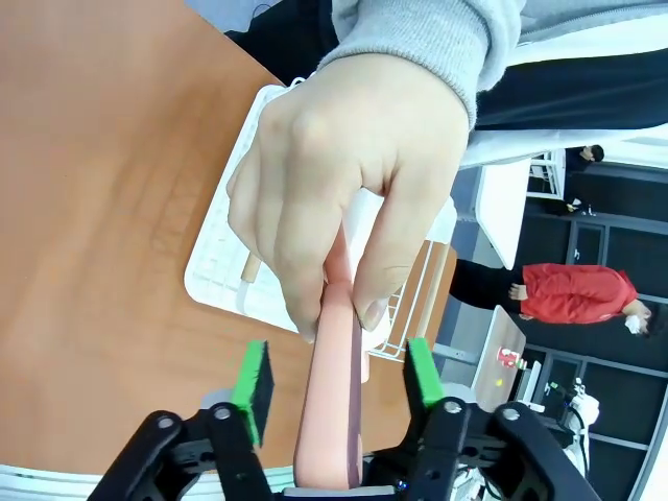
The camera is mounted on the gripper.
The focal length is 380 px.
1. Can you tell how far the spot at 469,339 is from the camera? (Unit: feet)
approx. 12.1 feet
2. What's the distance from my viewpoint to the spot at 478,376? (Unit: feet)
approx. 5.7 feet
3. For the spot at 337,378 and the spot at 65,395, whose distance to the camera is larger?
the spot at 65,395
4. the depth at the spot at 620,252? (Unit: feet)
approx. 12.4 feet
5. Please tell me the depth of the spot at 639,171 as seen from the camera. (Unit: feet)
approx. 12.6 feet
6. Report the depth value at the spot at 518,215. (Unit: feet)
approx. 5.0 feet
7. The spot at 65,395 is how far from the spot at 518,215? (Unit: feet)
approx. 5.5 feet
